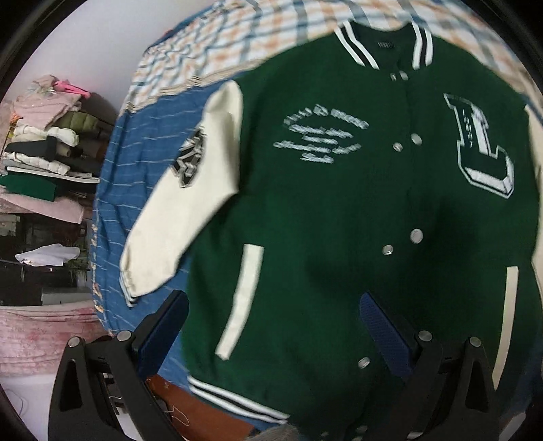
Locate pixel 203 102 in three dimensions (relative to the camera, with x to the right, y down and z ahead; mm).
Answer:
(-152, -283, 375)

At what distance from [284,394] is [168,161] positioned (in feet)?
1.560

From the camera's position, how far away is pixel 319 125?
0.241 metres

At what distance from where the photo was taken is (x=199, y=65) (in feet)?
1.393

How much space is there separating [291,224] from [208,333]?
206mm

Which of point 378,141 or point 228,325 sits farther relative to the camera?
point 228,325

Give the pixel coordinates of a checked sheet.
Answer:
(237, 37)

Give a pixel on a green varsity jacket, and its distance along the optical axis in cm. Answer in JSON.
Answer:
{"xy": [339, 210], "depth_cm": 21.9}

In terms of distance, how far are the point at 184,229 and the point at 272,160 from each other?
18.2 centimetres

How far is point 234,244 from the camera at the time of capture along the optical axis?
279 mm

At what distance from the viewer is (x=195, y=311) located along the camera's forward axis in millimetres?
295

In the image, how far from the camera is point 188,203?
32.9cm

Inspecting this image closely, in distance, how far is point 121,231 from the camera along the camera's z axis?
1.558 ft

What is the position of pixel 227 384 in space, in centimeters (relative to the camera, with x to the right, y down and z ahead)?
(-6.9, 23.3, 24.6)

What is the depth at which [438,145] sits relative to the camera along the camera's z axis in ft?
0.547

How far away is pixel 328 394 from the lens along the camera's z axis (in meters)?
0.185

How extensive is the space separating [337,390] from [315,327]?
0.294ft

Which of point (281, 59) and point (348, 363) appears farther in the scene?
point (281, 59)

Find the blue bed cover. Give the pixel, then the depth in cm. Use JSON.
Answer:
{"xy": [112, 176], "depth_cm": 55.1}

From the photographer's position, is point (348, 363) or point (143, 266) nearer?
point (348, 363)
